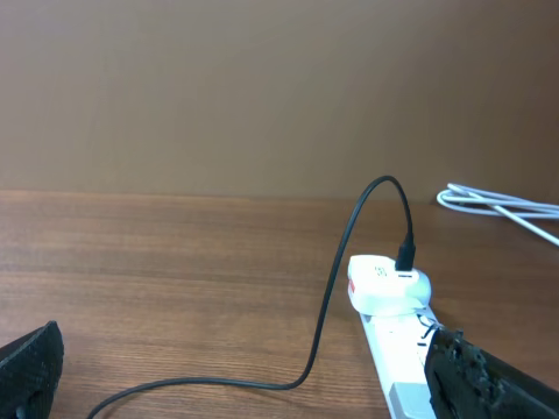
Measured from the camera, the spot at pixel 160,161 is 61 cm away.
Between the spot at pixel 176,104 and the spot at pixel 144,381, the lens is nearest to the spot at pixel 144,381.
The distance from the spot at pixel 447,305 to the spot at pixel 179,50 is 48 cm.
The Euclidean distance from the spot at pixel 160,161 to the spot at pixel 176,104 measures 10 cm.
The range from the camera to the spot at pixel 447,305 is 42 cm.
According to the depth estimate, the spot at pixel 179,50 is 54 cm from the camera.
